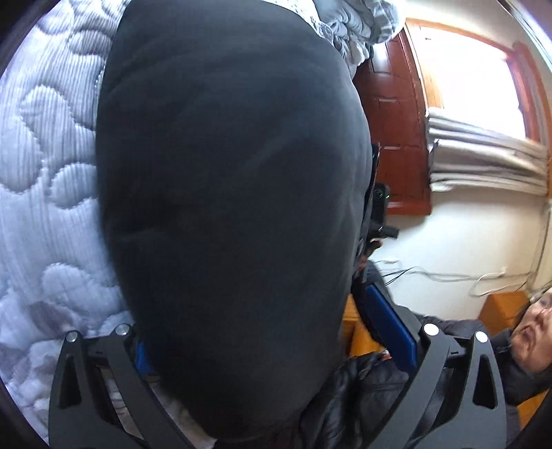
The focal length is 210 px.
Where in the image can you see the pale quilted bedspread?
(45, 172)

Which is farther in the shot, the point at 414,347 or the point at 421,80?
the point at 421,80

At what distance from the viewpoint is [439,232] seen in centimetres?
164.5

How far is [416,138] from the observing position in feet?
4.33

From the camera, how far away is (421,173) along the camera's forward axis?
4.621ft

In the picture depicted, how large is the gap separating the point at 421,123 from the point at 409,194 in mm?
625

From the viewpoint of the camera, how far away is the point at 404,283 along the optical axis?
193.4 cm

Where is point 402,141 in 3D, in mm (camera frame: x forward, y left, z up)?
(1351, -982, 685)

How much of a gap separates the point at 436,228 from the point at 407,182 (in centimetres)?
64.3

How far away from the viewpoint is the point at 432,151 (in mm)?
1227

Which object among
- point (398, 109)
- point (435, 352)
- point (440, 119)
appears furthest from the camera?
point (398, 109)

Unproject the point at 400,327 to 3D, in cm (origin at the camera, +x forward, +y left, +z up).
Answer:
(7.4, -5.3, -4.3)

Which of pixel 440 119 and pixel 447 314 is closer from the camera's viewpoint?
pixel 440 119

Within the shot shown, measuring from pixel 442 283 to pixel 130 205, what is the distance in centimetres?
265.3

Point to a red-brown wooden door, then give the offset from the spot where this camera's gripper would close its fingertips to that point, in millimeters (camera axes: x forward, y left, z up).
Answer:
(396, 121), offset (1174, -926, 870)

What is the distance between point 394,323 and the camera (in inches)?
3.11

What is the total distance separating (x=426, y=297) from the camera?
1909 mm

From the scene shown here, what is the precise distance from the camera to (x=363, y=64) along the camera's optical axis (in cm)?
117.2

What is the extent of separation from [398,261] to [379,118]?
1.38 metres
